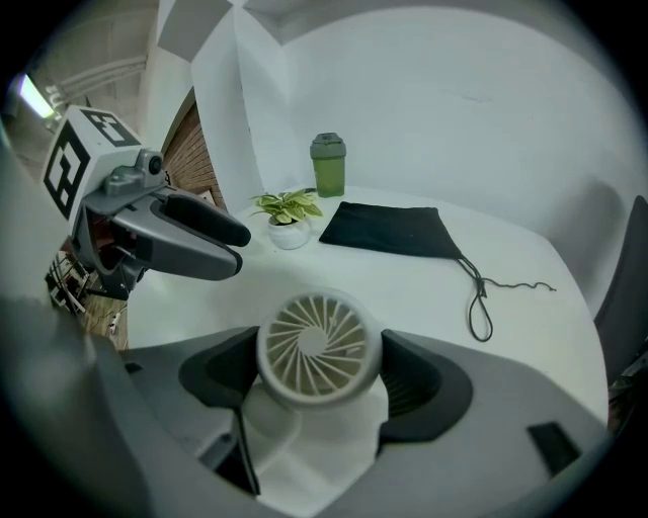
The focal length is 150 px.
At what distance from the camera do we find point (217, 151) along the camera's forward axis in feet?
1.699

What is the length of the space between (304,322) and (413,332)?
0.100m

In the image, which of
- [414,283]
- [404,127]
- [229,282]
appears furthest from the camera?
[404,127]

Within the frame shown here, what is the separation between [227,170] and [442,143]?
795 mm

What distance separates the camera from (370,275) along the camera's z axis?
0.169 meters

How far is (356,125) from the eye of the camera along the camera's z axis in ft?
1.253

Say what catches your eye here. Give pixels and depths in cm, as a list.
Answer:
- small white fan (319, 347): 6.6 cm

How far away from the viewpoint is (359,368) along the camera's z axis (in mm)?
58

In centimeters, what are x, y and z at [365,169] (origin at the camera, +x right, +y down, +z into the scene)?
(13.3, -28.7, 45.8)

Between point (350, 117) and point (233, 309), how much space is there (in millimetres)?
565

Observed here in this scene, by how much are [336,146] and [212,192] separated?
1505 millimetres

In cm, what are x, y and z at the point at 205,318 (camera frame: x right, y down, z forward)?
(-13.4, 7.0, 13.9)

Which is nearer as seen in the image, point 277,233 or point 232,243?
point 232,243

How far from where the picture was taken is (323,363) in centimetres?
6.0

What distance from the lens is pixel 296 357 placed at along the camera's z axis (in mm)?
64

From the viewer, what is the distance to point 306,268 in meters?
0.187

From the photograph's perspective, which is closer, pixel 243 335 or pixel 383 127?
pixel 243 335

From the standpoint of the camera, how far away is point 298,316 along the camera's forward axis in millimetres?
80
